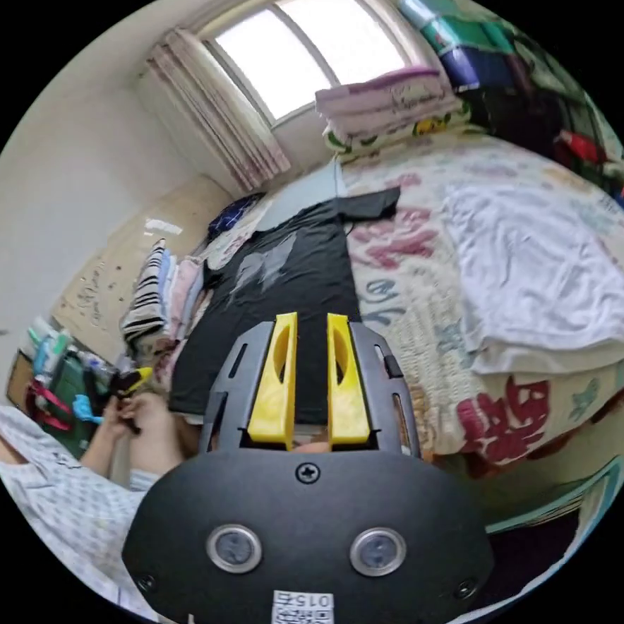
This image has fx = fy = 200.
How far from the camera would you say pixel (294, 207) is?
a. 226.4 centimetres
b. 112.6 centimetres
b
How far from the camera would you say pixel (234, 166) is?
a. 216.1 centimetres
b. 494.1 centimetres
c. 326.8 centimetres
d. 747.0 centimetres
a
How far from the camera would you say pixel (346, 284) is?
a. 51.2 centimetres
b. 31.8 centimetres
a
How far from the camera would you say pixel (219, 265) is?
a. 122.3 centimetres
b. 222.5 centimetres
a
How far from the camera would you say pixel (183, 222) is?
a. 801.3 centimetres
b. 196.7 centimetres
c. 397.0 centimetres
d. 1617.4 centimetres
b
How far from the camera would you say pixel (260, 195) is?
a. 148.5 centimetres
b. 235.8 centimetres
b
